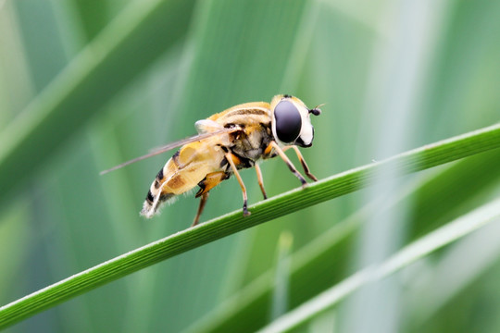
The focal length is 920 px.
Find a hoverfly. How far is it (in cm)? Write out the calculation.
Location: (231, 150)
Endpoints: (101, 172), (319, 109)
Span in pixels = sqrt((319 - 101)^2 + (172 - 109)^2) = 227 px
True span: about 1.3 cm
Depth = focal length * true span / span in pixels = 920 * 1.3 / 227 = 5.3 cm
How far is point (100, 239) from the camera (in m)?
0.06
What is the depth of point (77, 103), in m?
0.06
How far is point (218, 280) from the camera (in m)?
0.05
